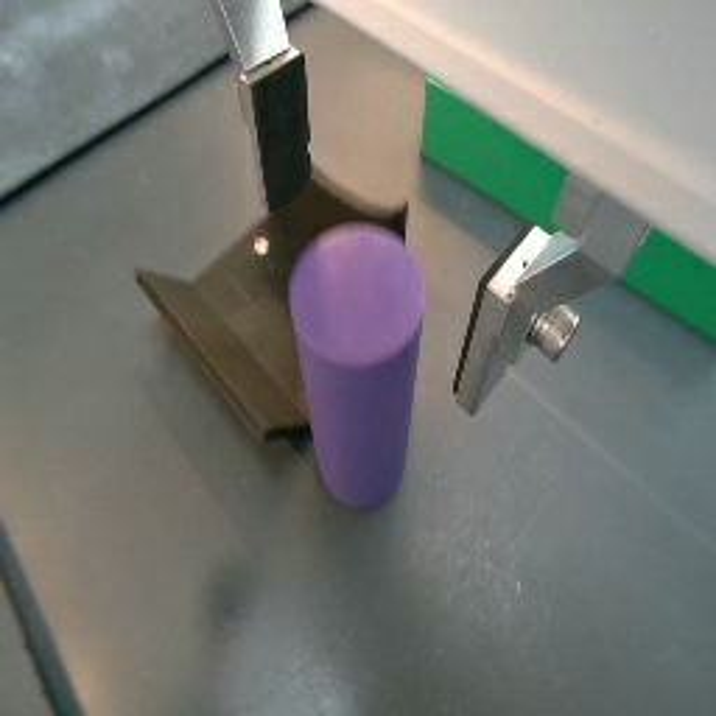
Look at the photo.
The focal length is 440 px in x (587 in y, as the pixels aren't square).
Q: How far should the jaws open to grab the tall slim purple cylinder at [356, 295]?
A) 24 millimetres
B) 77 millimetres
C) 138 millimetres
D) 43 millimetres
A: D)
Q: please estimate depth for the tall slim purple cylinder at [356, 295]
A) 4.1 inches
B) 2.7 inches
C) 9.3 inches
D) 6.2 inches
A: D)
